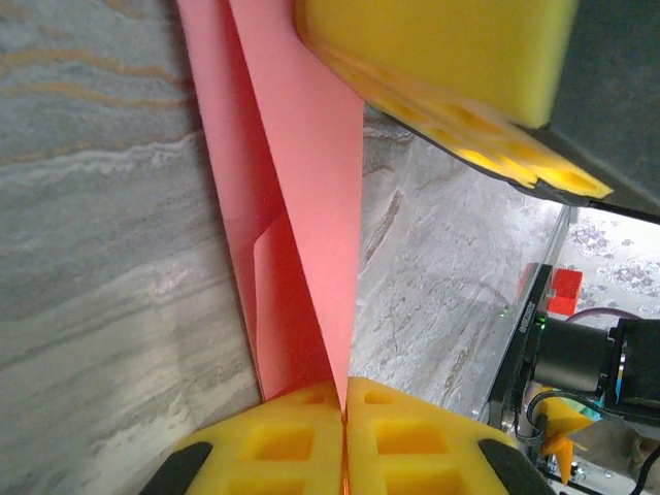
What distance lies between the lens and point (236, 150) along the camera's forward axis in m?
0.06

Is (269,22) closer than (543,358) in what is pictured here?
Yes

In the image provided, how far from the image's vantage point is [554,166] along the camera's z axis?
0.217 ft

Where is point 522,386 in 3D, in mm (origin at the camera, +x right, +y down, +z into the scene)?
(156, 115, 335)

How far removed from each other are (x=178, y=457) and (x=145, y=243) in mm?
32

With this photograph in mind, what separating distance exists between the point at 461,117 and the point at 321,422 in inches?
2.22

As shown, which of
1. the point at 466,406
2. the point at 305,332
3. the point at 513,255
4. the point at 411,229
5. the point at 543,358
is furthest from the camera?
the point at 543,358

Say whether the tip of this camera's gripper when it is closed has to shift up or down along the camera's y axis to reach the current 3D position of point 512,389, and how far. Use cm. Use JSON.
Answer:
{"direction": "down", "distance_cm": 8.0}

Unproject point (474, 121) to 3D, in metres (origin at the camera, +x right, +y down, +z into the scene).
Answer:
(0.022, -0.020, 0.064)

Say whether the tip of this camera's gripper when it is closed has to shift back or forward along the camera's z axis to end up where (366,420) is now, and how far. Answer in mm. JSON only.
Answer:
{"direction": "back", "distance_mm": 23}

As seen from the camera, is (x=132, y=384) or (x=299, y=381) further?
(x=299, y=381)

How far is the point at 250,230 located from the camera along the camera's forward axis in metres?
0.07

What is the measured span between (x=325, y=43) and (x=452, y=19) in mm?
20

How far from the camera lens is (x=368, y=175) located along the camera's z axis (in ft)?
0.33

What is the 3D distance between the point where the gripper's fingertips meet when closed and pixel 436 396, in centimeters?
10.8

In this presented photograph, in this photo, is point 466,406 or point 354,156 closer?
point 354,156

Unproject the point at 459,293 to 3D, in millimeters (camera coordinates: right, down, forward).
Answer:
(57, 21, 186)

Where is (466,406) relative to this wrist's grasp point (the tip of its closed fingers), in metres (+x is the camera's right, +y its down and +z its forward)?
(0.078, 0.060, 0.149)

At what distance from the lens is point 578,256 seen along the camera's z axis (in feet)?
2.00

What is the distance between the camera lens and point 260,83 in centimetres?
6.3

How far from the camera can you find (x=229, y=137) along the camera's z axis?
0.06m

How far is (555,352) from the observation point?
0.35 metres

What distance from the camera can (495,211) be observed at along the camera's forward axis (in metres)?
0.22

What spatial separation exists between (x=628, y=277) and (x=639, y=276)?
0.044ft

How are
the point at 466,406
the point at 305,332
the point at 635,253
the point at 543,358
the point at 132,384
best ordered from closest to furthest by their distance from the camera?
the point at 132,384, the point at 305,332, the point at 466,406, the point at 543,358, the point at 635,253

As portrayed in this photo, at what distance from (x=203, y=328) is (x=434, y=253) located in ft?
0.34
